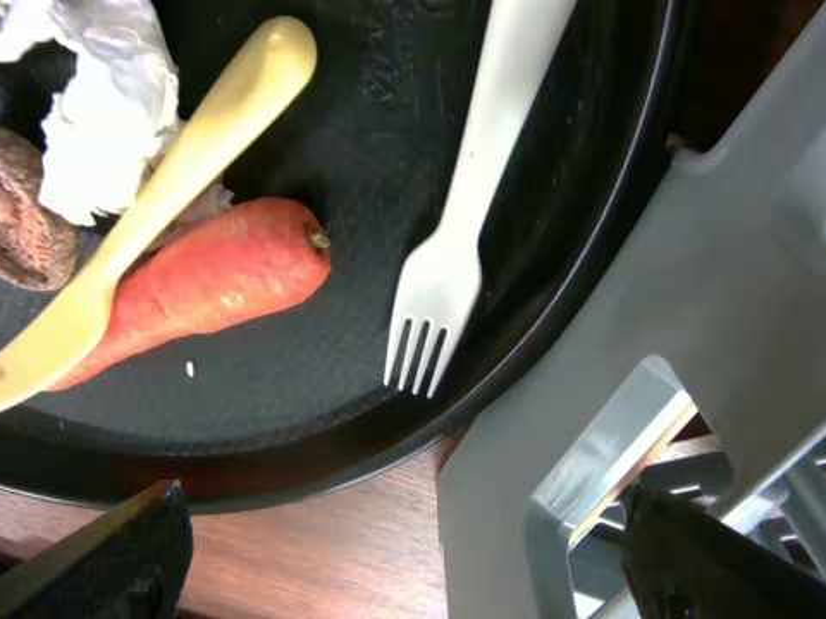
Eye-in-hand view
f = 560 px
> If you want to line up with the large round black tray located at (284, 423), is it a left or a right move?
left
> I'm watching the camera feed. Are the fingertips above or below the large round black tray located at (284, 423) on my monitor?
below
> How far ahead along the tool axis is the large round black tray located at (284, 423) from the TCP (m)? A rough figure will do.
0.11
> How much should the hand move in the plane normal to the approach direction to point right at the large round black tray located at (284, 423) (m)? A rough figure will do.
left: 0.05; down: 0.06
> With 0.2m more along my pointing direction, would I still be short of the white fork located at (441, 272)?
no
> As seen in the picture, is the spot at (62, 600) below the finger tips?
yes
